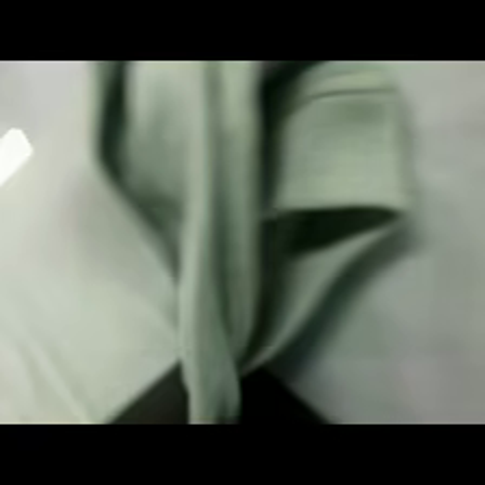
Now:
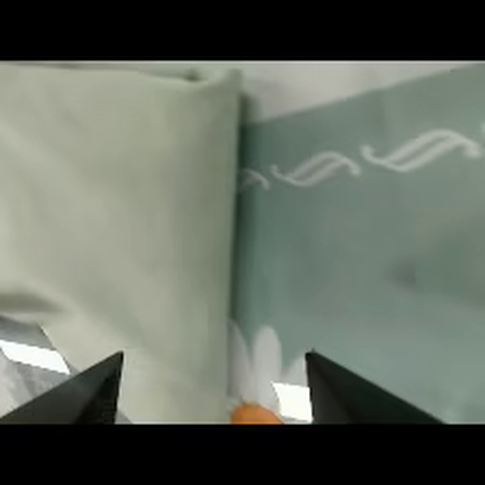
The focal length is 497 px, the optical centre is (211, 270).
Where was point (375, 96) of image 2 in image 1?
out of view
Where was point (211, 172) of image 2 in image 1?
out of view
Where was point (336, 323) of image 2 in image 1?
out of view
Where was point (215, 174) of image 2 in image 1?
out of view
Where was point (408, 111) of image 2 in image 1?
out of view
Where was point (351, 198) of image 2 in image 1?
out of view
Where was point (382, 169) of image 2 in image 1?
out of view
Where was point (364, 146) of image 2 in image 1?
out of view
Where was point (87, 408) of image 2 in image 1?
on the gripper
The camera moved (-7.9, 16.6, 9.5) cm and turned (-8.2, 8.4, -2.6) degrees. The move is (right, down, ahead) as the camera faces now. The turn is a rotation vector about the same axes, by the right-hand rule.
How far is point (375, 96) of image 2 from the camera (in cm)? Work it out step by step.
Match in image 1: out of view, so can't triangulate
Depth by eye ≈ 14.2 cm
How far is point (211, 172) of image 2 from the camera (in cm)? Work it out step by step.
Match in image 1: out of view, so can't triangulate
Depth by eye ≈ 18.7 cm
